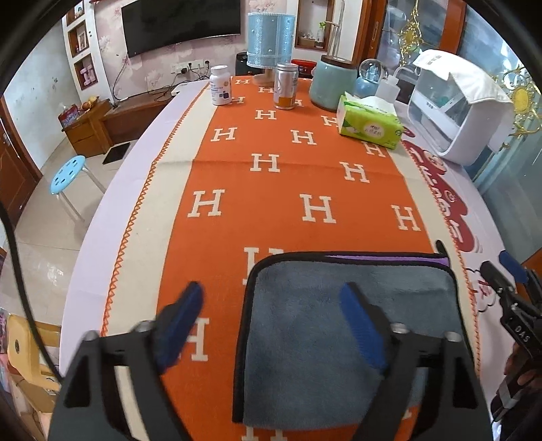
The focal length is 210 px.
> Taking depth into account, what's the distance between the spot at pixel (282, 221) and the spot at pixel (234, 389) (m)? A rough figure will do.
Around 0.20m.
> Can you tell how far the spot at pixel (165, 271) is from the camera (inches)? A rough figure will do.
That's 9in.
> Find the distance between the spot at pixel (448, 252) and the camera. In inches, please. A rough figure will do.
10in from the camera.
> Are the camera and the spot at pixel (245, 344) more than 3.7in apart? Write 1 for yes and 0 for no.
1
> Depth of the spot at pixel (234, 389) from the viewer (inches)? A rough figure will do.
It's 6in away.
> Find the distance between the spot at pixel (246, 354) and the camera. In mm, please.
Somewhere near 162mm.
